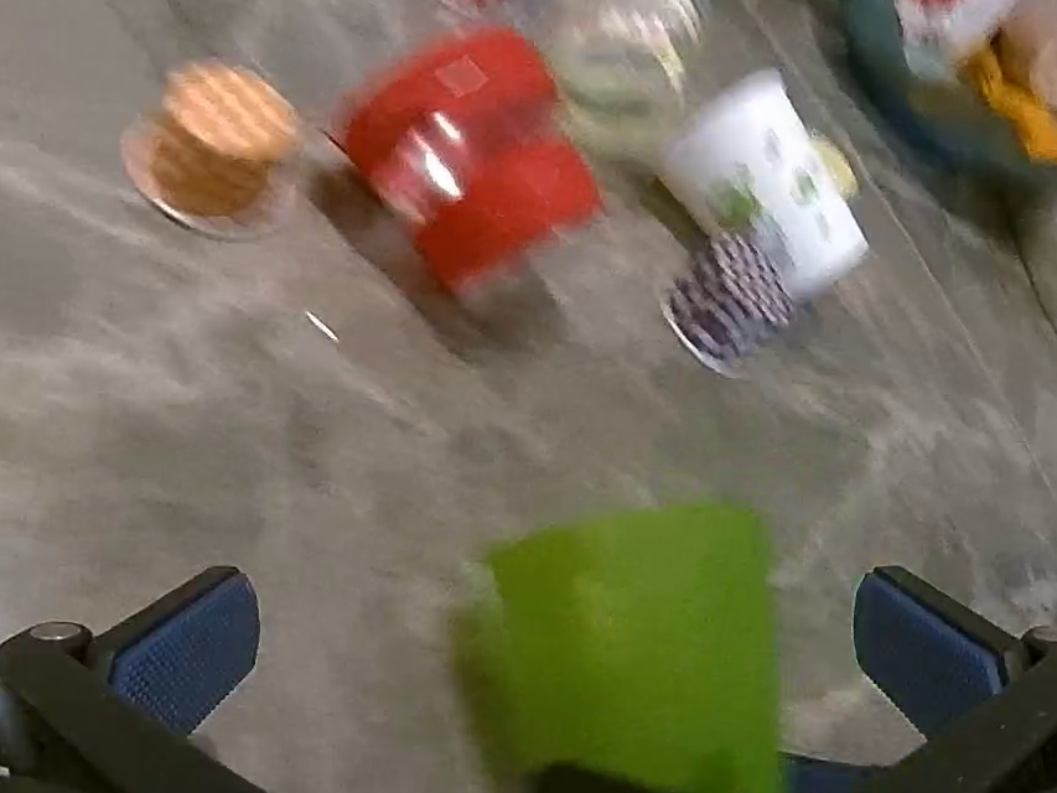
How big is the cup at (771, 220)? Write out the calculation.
Physical size ≈ 8.7 cm
Opposite edges: (709, 104), (812, 296)
Size in pixels = √((812 − 709)² + (296 − 104)²) = 218 px
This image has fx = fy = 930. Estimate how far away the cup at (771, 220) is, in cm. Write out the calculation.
Depth = focal length × physical size ÷ size in pixels = 930 × 8.7 ÷ 218 = 37.1 cm
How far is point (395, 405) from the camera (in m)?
0.26
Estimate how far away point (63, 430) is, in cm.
19.9
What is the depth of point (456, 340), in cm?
28.7
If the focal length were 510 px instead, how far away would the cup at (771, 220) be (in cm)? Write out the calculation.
Depth = focal length × physical size ÷ size in pixels = 510 × 8.7 ÷ 218 = 20.4 cm
